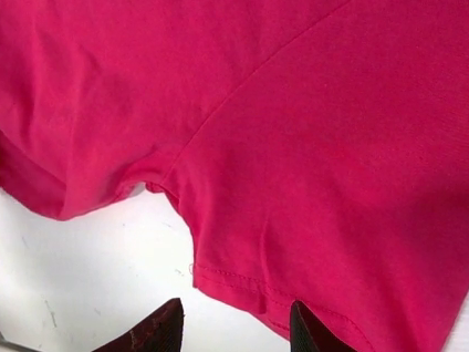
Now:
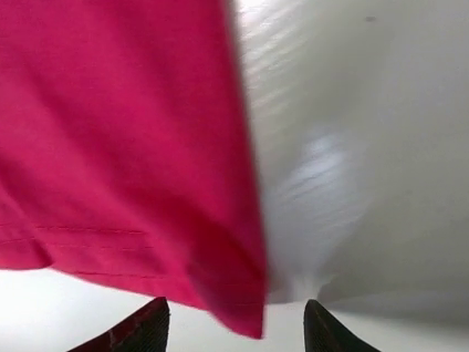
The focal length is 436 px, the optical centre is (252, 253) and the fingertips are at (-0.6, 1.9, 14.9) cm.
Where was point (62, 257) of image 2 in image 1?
[274, 312]
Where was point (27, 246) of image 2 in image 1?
[257, 297]
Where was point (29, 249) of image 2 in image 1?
[257, 299]
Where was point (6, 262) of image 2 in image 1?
[236, 302]
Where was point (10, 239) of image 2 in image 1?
[248, 288]
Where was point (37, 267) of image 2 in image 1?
[255, 311]
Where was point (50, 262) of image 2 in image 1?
[264, 312]
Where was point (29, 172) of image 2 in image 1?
[286, 254]
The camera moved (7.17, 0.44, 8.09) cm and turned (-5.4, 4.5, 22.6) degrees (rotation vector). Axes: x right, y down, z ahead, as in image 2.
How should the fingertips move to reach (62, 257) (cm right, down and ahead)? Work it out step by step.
Same point in image 1: (274, 312)
Lens distortion: small
Without the rotation = (274, 312) rotated by (5.4, -4.5, -22.6) degrees = (253, 265)
Disparity in x = 253 - 62 = 191 px
Pixels from centre = 253 - 252 = 1 px
Depth = (focal length × move right - pixels from centre × move ahead) / disparity = (436 × 7.17 - 1 × 8.09) / 191 = (3126.12 - 8.09) / 191 = 3118.03 / 191 = 16.3 cm
Right of the camera = (x - centre x) × depth / focal length = (62 - 252) × 16.3 / 436 = -7.1 cm
Down from the camera = (y - centre y) × depth / focal length = (257 - 253) × 16.3 / 436 = 0.1 cm
From the fingertips = (right, down, depth) - fingertips = (-7.1, 0.1, 16.3) - (-0.6, 1.9, 14.9) = (-6.5, -1.8, 1.4) cm
Between the fingers? no
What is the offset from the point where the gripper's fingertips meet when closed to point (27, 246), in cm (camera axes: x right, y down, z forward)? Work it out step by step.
Same point in image 1: (257, 297)
Lens distortion: small
Without the rotation = (257, 297) rotated by (5.4, -4.5, -22.6) degrees = (232, 258)
Disparity in x = 232 - 27 = 205 px
Pixels from centre = 232 - 252 = -20 px
Depth = (focal length × move right - pixels from centre × move ahead) / disparity = (436 × 7.17 - (-20) × 8.09) / 205 = (3126.12 - (-161.8)) / 205 = 3287.92 / 205 = 16.0 cm
Right of the camera = (x - centre x) × depth / focal length = (27 - 252) × 16.0 / 436 = -8.3 cm
Down from the camera = (y - centre y) × depth / focal length = (246 - 253) × 16.0 / 436 = -0.3 cm
From the fingertips = (right, down, depth) - fingertips = (-8.3, -0.3, 16.0) - (-0.6, 1.9, 14.9) = (-7.7, -2.2, 1.1) cm
Between the fingers? no
